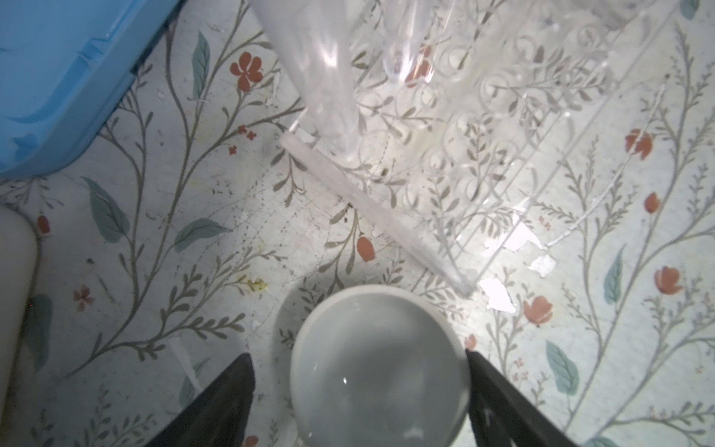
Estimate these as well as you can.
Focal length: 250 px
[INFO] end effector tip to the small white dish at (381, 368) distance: 1 centimeter
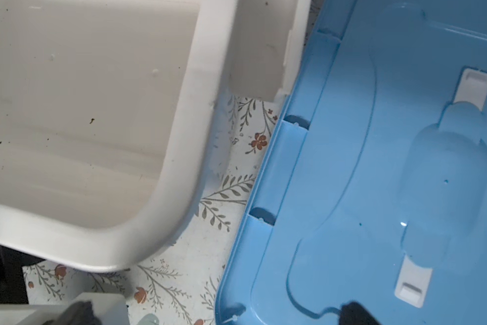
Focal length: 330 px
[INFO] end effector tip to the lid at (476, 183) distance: 23 centimeters
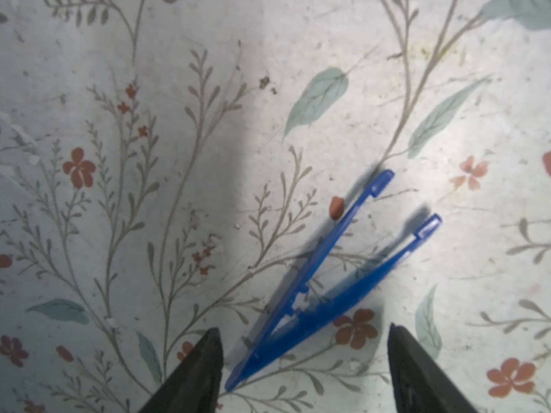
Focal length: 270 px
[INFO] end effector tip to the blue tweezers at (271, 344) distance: 2 centimeters
